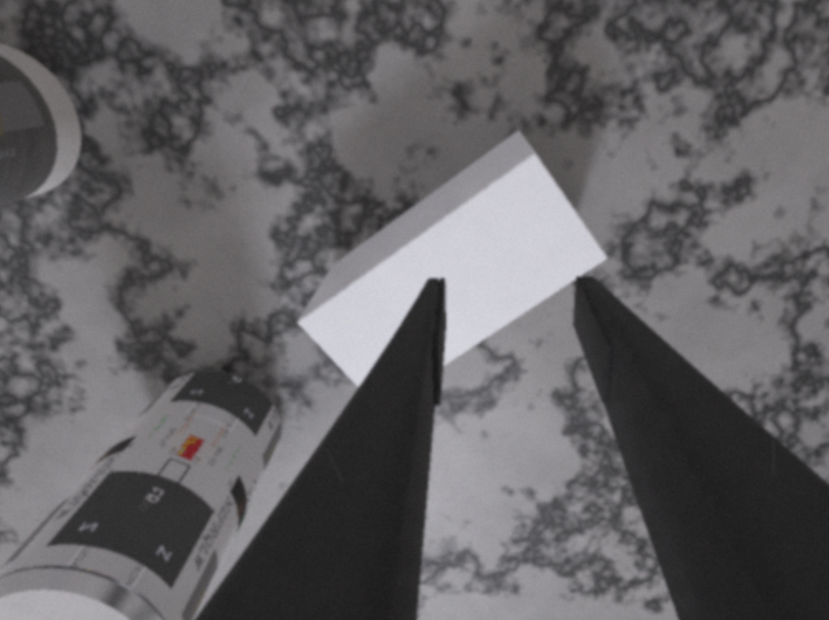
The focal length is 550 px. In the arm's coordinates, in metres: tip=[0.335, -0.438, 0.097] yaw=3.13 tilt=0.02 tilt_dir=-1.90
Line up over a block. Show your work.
Block: pixel (462, 238)
Spot straight below the gripper: (497, 232)
Offset right in the picture ≈ -0.013 m
Offset up in the picture ≈ -0.002 m
Picture right, in the arm's axes = (cos(yaw), sin(yaw)) = (cos(3.13), sin(3.13)) = (-1.000, 0.012)
Picture up, in the arm's axes = (-sin(yaw), cos(yaw)) = (-0.012, -1.000)
Move = offset right × picture right + offset up × picture up = -0.013 × (-1.000, 0.012) + (-0.002) × (-0.012, -1.000) = (0.013, 0.002) m
New position = tip + move = (0.335, -0.438) + (0.013, 0.002) = (0.348, -0.436) m
Length of the move = √(0.013² + 0.002²) = 0.013 m
Lined up to begin with (within 0.02 m)? 0.013 < 0.02, so yes
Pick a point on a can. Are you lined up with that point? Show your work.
Can: pixel (141, 521)
Spot straight below the gripper: (497, 232)
Offset right in the picture ≈ -0.127 m
Offset up in the picture ≈ -0.093 m
Picture right, in the arm's axes = (cos(yaw), sin(yaw)) = (cos(3.13), sin(3.13)) = (-1.000, 0.012)
Picture up, in the arm's axes = (-sin(yaw), cos(yaw)) = (-0.012, -1.000)
Move = offset right × picture right + offset up × picture up = -0.127 × (-1.000, 0.012) + (-0.093) × (-0.012, -1.000) = (0.128, 0.091) m
New position = tip + move = (0.335, -0.438) + (0.128, 0.091) = (0.463, -0.347) m
Length of the move = √(0.128² + 0.091²) = 0.157 m
Lined up (within 0.02 m)? 0.157 ≥ 0.02, so no
